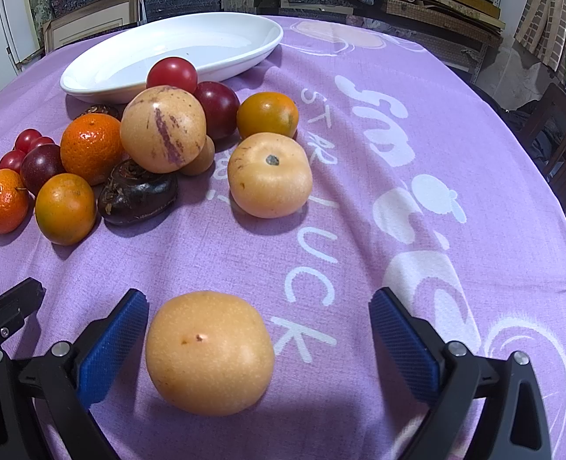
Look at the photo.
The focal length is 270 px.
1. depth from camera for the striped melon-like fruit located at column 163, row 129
That's 103 mm.
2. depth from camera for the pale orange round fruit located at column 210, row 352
That's 70 mm.
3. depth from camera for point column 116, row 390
That's 85 mm.
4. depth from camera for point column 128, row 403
That's 83 mm.
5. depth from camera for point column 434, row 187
That's 164 mm.
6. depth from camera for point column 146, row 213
That's 123 mm.
